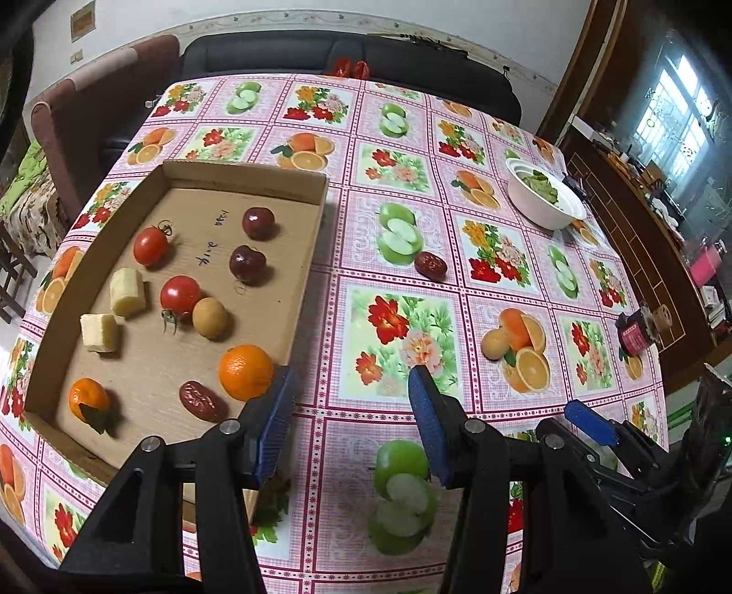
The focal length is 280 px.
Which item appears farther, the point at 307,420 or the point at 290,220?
the point at 290,220

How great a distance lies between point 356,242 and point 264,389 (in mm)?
165

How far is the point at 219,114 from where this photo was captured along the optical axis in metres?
0.334

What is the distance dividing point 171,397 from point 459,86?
161.2cm

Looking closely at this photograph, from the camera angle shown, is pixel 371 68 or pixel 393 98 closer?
pixel 393 98

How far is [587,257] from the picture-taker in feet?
1.089

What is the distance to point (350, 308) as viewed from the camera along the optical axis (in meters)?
0.229

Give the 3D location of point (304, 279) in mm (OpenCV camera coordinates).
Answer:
(-33, -14, 196)

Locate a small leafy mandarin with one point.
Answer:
(89,399)

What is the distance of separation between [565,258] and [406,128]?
1.040 feet

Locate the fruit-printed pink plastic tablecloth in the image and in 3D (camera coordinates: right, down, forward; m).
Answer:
[348,293], at (-0.003, -0.005, 0.237)

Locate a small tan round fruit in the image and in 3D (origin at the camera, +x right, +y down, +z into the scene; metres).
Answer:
(211, 316), at (-0.097, 0.012, 0.177)

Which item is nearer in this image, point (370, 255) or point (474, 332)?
point (474, 332)

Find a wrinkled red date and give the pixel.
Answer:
(201, 400)

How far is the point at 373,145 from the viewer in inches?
14.22

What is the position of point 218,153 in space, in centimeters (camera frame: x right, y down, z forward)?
(-17.5, -19.2, 30.6)

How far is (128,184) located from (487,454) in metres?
0.437

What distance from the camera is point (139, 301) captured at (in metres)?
0.177

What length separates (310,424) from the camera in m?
0.176

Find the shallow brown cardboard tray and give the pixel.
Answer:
(309,238)

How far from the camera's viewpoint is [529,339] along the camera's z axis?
0.240 m

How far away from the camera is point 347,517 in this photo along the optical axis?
14.4 centimetres
